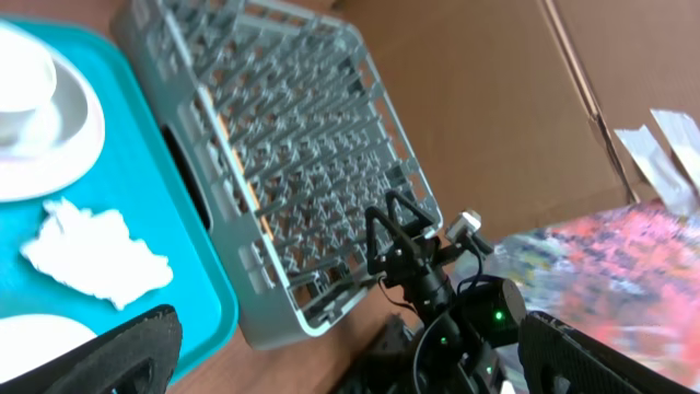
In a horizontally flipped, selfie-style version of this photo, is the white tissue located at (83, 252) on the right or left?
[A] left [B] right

B

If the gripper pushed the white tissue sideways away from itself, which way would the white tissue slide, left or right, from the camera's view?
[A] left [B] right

A

